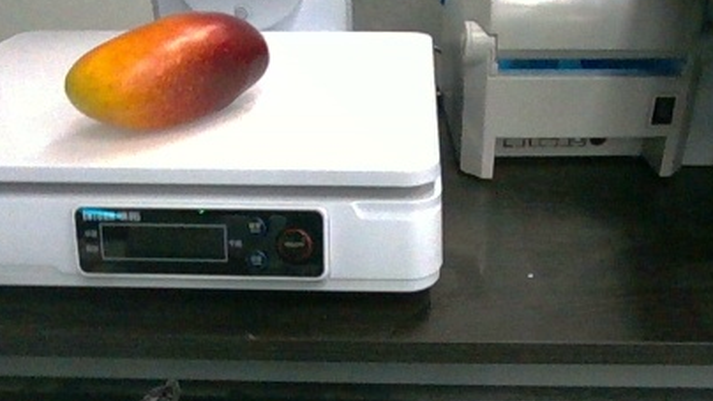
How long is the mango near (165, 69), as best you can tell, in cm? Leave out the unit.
11.2
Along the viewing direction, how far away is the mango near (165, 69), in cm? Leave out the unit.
37.7
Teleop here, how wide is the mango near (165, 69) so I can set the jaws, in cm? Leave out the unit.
5.7
